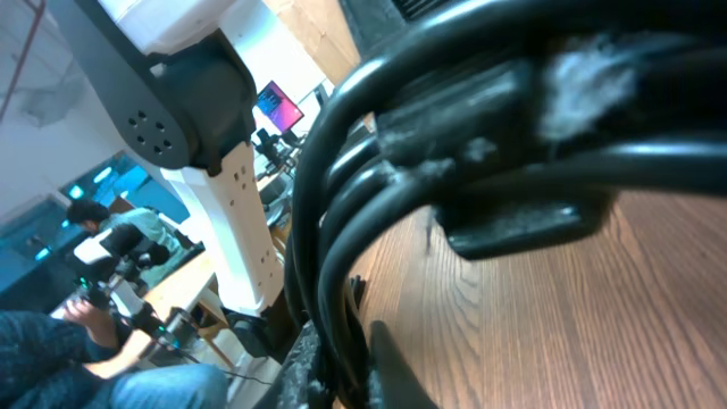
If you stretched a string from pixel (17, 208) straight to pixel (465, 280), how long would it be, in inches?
195.7
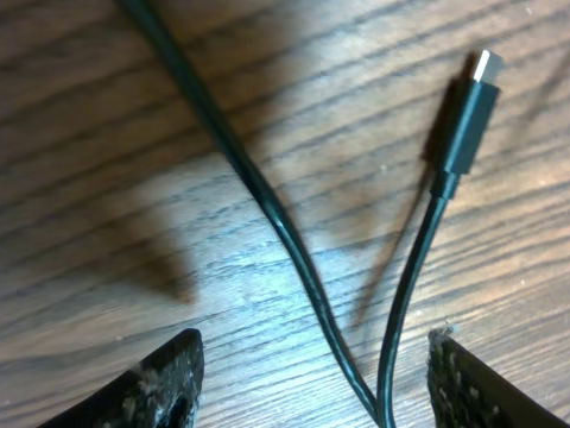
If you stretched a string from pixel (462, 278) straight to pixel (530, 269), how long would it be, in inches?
1.1
